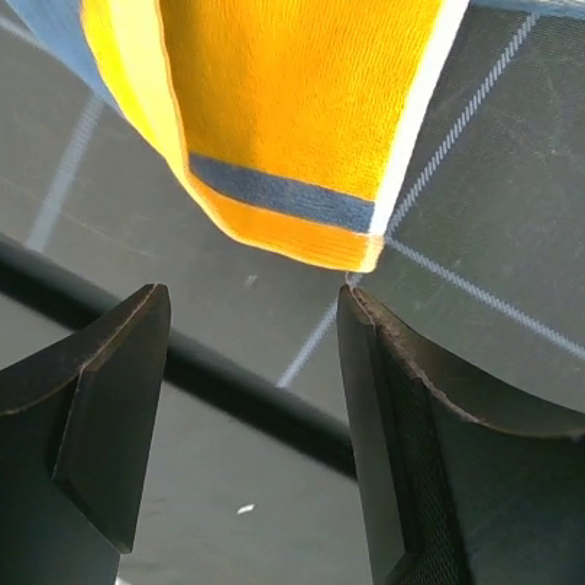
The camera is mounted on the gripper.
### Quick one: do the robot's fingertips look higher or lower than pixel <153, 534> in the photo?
higher

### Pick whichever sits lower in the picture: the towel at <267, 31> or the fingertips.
the fingertips

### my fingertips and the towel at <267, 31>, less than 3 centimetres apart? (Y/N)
N

